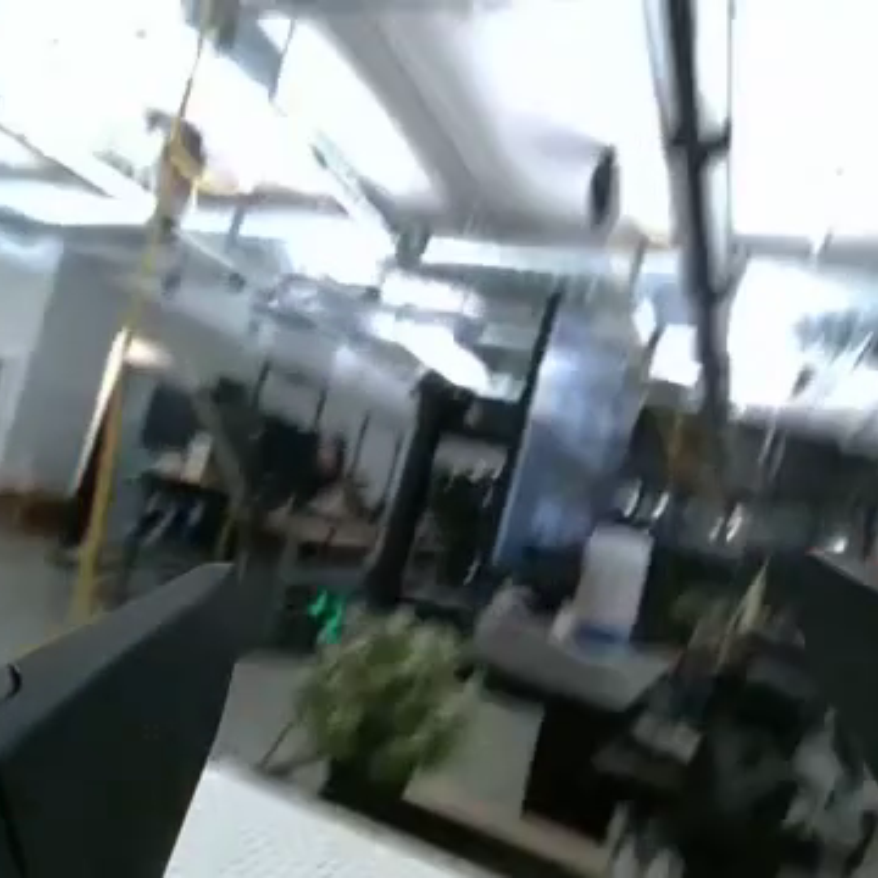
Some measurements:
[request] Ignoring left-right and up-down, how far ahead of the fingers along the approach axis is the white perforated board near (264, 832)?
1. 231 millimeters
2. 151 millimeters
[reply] 1.
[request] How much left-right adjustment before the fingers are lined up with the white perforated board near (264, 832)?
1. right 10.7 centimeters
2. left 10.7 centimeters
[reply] 2.
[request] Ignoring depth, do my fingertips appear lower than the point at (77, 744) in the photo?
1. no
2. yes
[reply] 1.
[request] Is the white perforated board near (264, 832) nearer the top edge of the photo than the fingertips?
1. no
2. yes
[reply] 1.
